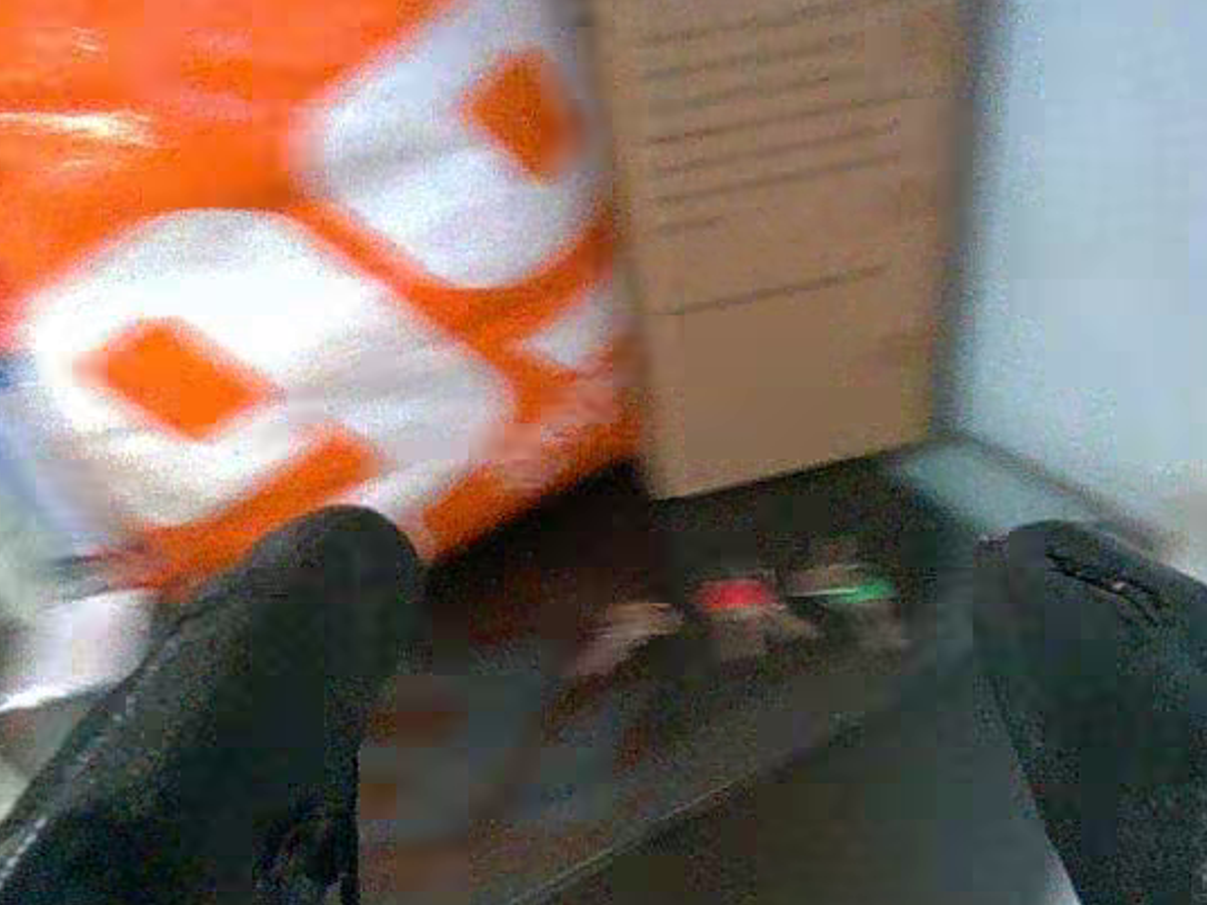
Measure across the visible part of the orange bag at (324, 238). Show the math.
Physical span ≈ 28.8 cm
Edges: (0, 276), (606, 205)
Apparent span = √((606 − 0)² + (276 − 205)²) = 610 px
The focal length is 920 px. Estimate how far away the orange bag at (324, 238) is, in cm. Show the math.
Distance from the camera = focal length × physical span ÷ apparent span = 920 × 28.8 ÷ 610 = 43.4 cm
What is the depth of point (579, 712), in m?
0.454
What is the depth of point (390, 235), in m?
0.431
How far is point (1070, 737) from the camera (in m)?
0.081
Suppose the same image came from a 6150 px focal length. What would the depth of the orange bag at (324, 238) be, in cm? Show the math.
Distance from the camera = focal length × physical span ÷ apparent span = 6150 × 28.8 ÷ 610 = 290.4 cm
